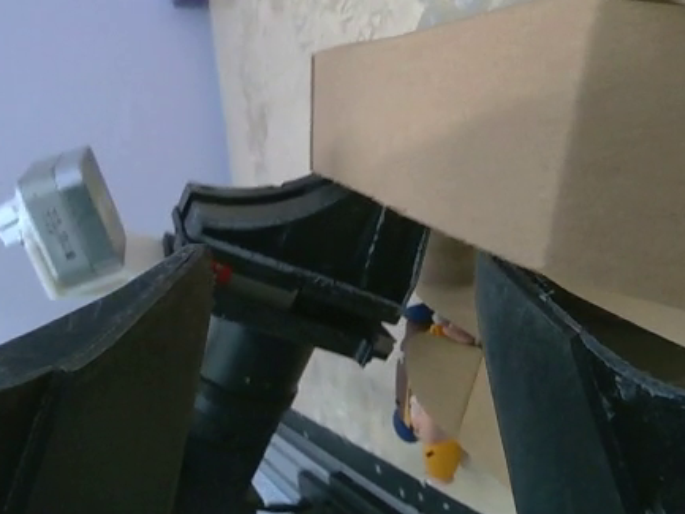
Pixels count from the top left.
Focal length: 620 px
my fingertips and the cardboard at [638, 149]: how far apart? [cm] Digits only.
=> 7.3
